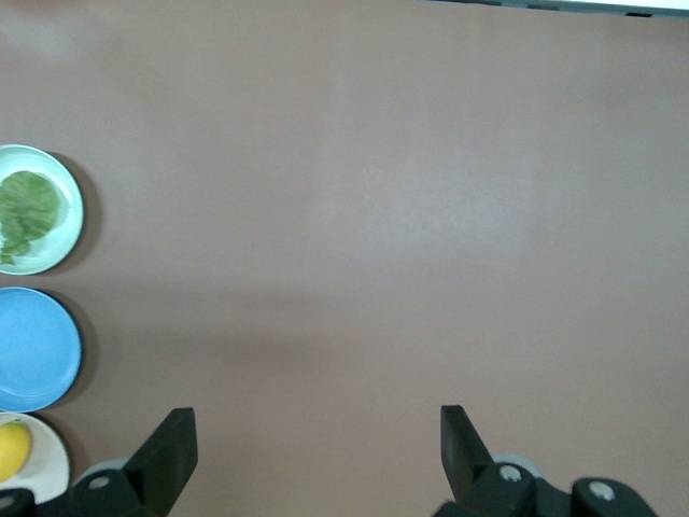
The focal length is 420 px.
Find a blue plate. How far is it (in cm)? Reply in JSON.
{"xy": [39, 334], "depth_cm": 65.5}
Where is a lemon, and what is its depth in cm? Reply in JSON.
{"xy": [17, 436], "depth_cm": 63.6}
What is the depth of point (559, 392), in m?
0.64
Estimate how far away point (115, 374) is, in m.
0.66
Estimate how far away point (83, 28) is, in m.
0.64
